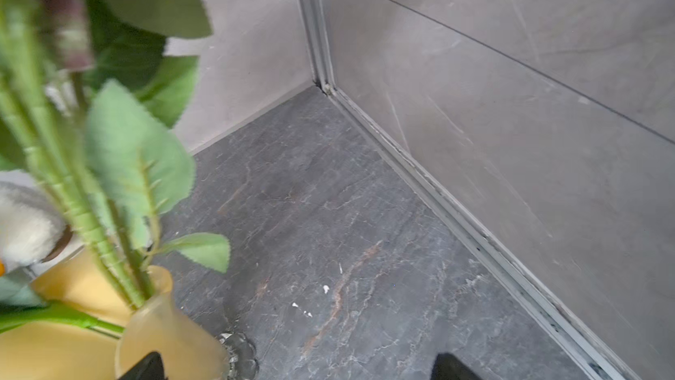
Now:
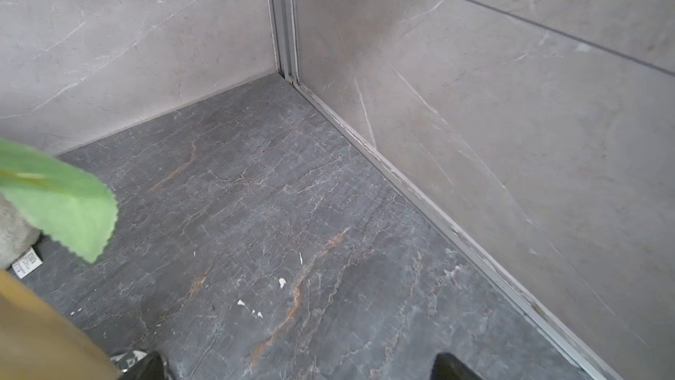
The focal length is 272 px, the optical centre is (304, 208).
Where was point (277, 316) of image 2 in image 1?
[323, 316]
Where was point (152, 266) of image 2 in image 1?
[227, 274]
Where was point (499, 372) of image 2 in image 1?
[508, 369]
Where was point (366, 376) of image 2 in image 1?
[394, 365]
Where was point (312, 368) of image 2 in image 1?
[351, 357]
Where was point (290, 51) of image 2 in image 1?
[325, 63]
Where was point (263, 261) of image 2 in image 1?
[310, 271]
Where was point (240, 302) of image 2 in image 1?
[294, 304]
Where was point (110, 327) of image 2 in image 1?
[204, 321]
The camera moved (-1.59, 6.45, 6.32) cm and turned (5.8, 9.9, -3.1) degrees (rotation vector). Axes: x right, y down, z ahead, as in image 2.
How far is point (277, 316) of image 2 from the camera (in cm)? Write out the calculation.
Same point in image 1: (323, 316)
Lens distortion: small, but non-square pixels can throw off triangulation
Depth: about 27.8 cm
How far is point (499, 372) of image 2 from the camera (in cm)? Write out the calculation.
Same point in image 1: (508, 369)
Lens distortion: small, but non-square pixels can throw off triangulation
Depth: about 23.8 cm
